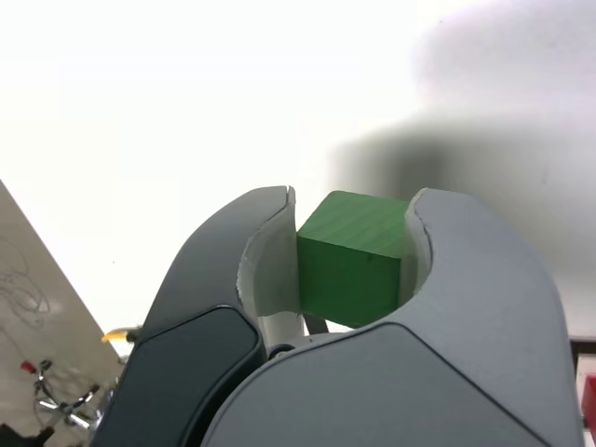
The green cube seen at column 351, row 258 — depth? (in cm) 11.3
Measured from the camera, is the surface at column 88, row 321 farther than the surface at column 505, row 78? Yep.
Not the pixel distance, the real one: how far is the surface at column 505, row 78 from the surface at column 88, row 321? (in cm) 210.6
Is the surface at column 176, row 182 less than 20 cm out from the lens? Nope.
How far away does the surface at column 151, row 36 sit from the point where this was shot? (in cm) 23.6
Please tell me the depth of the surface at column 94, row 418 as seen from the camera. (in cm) 240.3
